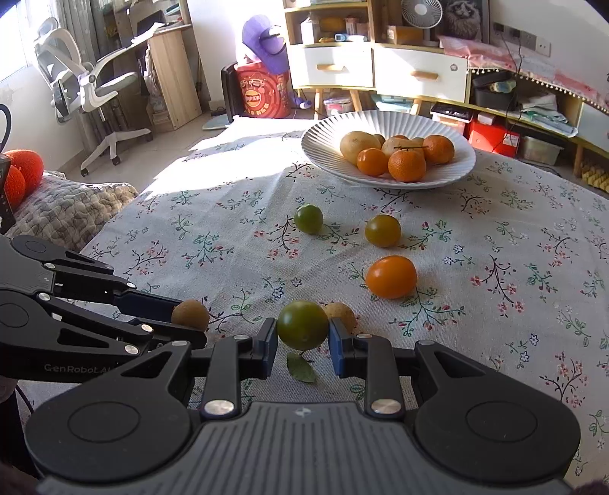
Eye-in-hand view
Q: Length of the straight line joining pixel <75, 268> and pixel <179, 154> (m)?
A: Approximately 1.337 metres
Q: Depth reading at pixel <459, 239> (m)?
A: Approximately 0.225 metres
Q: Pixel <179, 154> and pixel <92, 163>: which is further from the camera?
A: Pixel <92, 163>
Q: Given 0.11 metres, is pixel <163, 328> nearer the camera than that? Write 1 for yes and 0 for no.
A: 0
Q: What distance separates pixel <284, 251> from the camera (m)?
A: Approximately 0.245 metres
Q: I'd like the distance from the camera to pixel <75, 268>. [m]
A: Approximately 0.138 metres
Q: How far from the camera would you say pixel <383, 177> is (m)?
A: Approximately 0.286 metres
